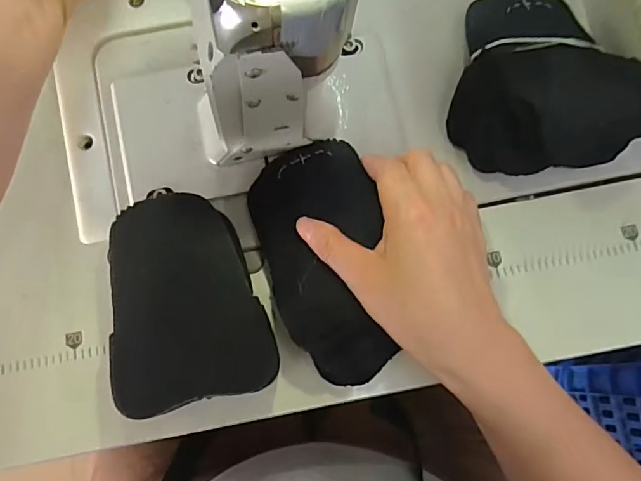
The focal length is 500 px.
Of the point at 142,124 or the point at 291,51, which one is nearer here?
the point at 291,51

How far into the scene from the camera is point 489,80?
33.3cm

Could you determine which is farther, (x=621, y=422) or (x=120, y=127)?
(x=621, y=422)

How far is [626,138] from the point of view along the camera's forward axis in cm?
34.7

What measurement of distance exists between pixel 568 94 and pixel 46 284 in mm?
370

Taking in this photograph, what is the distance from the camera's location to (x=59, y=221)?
349mm

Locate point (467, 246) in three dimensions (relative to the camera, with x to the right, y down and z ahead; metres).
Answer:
(0.082, 0.003, 0.289)

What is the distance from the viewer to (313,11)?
196mm

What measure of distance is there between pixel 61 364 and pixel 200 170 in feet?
0.539

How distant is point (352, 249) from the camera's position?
0.973 ft

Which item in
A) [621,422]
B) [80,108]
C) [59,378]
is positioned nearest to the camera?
[59,378]

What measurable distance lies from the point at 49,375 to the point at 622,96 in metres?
0.418

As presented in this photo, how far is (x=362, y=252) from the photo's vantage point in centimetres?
29.3

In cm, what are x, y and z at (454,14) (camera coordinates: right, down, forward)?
(9.9, -16.7, 37.9)

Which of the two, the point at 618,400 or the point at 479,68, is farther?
the point at 618,400

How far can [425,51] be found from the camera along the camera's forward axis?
37.5 centimetres

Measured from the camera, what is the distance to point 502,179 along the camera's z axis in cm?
37.5

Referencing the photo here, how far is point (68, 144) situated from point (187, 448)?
0.271 m

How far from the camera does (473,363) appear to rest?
26.0cm

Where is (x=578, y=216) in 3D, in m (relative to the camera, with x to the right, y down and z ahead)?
(0.185, -0.017, 0.376)

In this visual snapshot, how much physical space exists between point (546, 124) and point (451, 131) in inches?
2.49

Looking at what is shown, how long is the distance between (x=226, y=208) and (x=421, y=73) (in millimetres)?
173

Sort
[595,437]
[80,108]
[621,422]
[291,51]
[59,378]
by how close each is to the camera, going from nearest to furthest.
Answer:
[291,51]
[595,437]
[59,378]
[80,108]
[621,422]
